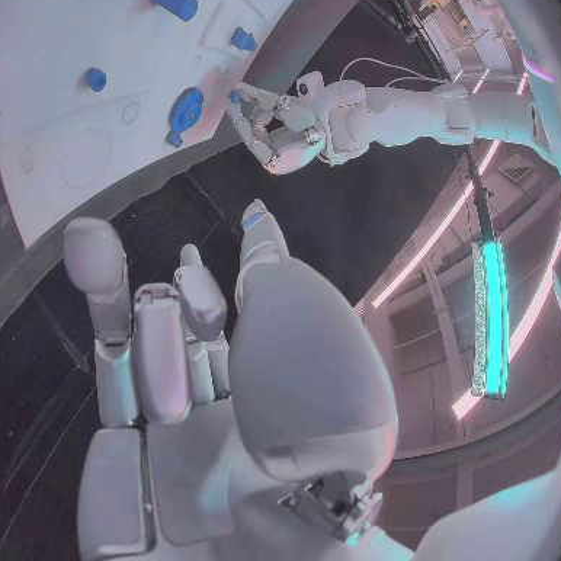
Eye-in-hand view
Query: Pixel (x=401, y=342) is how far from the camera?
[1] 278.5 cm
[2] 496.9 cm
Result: 1
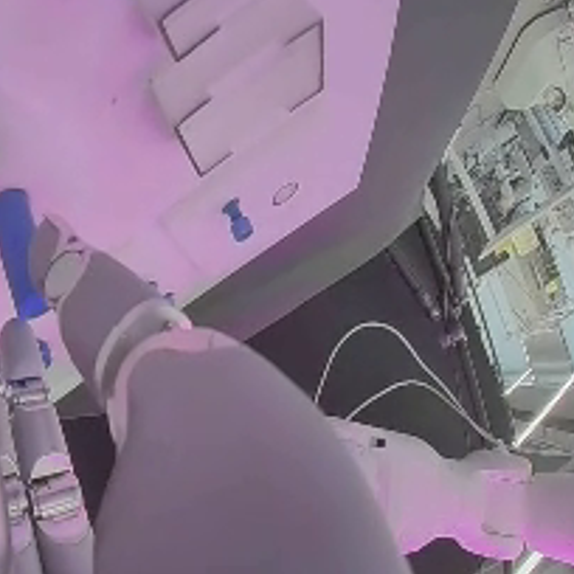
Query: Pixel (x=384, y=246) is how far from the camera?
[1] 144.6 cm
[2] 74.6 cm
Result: 2
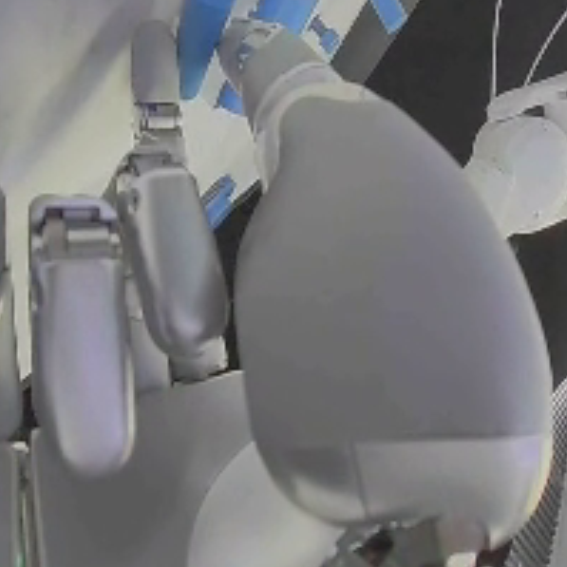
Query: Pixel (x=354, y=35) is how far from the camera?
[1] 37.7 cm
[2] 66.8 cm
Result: 1
